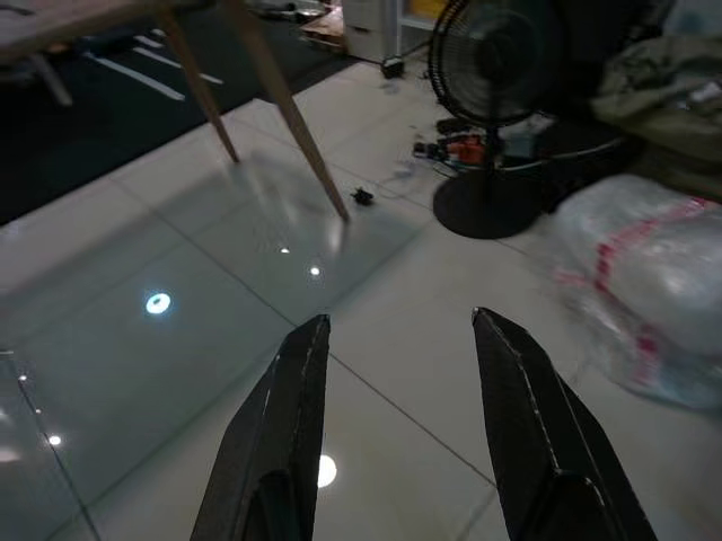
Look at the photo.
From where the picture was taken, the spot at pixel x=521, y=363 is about 85 mm away.
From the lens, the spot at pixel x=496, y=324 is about 98 mm away.
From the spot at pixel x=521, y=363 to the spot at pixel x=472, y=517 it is 821 mm.
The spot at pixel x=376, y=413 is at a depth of 920 mm.
